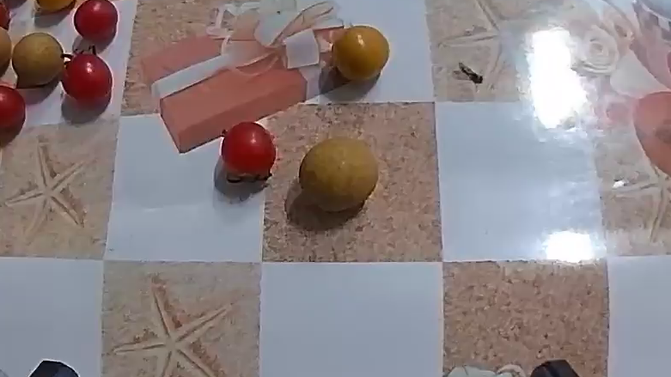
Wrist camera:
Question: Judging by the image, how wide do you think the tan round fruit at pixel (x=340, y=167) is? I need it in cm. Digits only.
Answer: 2.7

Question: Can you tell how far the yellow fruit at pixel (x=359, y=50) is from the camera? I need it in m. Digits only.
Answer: 0.191

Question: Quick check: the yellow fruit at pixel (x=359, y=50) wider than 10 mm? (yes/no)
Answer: yes

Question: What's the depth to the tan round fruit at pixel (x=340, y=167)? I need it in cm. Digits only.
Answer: 17.8

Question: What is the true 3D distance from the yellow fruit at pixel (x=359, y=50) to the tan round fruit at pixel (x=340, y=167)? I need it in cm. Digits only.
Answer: 4.8

